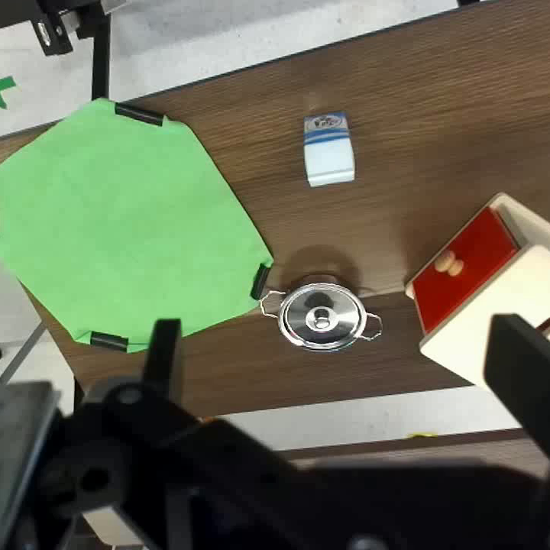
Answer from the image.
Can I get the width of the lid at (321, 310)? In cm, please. About 10.1 cm across.
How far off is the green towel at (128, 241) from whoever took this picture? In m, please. Roughly 0.652 m from the viewpoint.
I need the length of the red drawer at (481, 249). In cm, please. It's about 11.9 cm long.
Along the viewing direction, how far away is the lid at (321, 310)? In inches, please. Looks like 26.1 in.
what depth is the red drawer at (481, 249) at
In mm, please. Estimated at 541 mm.
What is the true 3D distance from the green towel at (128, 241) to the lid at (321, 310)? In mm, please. I'd say 240 mm.
